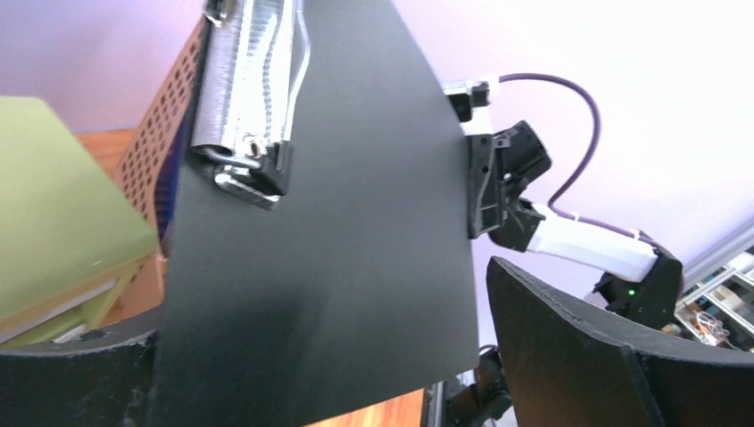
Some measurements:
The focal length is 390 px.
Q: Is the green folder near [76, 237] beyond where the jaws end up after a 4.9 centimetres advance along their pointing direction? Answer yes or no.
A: yes
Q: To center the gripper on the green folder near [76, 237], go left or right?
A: Left!
